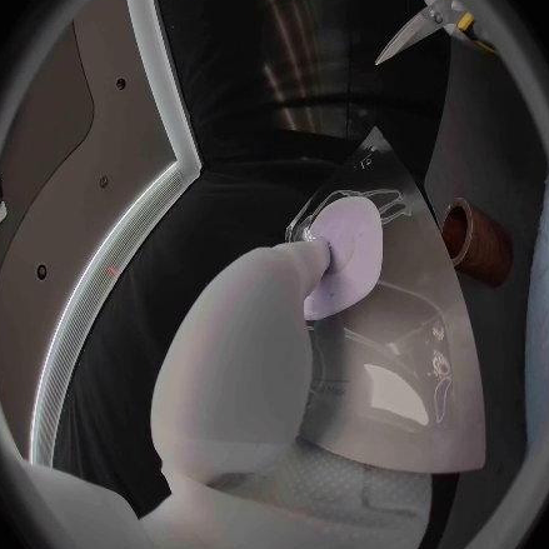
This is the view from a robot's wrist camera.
[INFO] camera range to the surface at (320, 156): 99.2 cm.
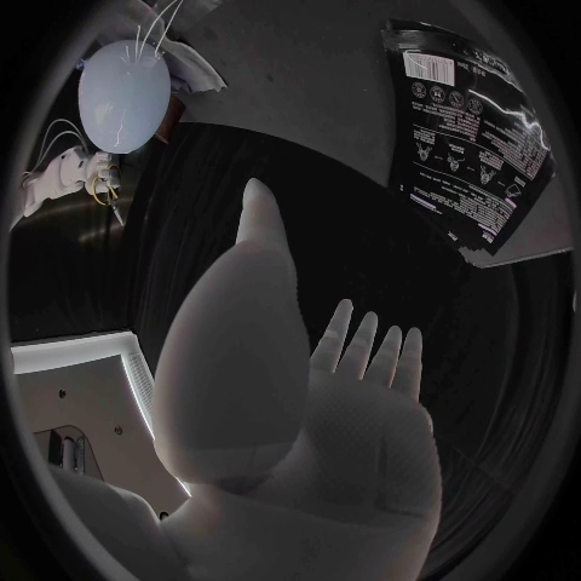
[INFO] camera range to the surface at (406, 289): 47.1 cm.
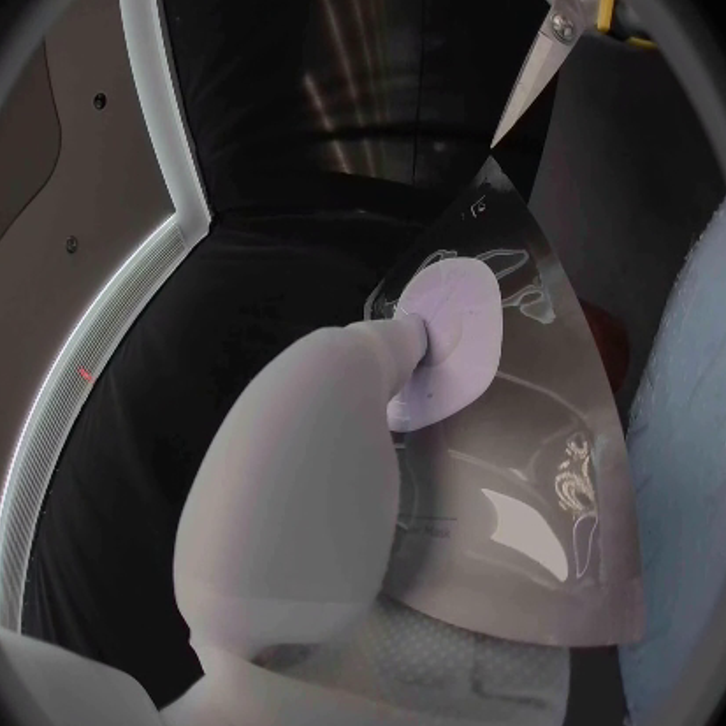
[INFO] camera range to the surface at (146, 452): 58.5 cm.
